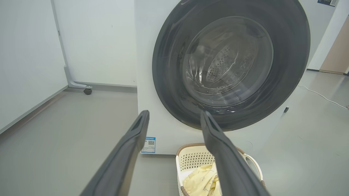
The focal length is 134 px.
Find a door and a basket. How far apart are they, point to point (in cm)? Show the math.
Door: at (169, 68), depth: about 41.1 cm
Basket: at (190, 160), depth: about 57.9 cm
Offset across the image: about 37.7 cm
Depth offset = 57.9 - 41.1 = 16.8 cm
Distance = sqrt(offset across the image^2 + depth offset^2) = sqrt(37.7^2 + 16.8^2) = 41.3 cm
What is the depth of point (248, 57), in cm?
46.0
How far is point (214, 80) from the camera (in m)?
0.51
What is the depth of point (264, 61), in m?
0.45
